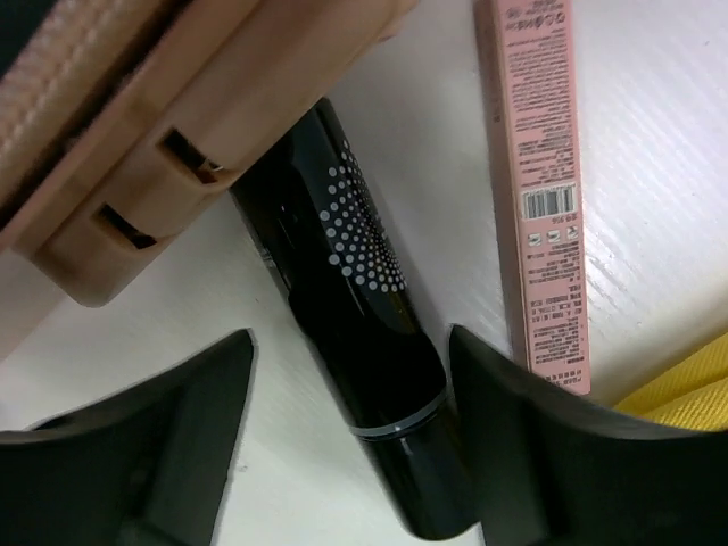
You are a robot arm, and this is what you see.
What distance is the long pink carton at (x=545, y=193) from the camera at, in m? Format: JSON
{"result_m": 0.137}
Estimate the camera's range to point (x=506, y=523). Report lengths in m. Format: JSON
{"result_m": 0.085}
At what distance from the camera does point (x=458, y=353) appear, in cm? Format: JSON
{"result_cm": 12.6}
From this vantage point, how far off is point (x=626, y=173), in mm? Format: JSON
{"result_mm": 145}
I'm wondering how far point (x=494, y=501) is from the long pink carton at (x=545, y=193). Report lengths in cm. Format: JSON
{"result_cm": 8.9}
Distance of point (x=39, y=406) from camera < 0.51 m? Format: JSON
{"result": true}
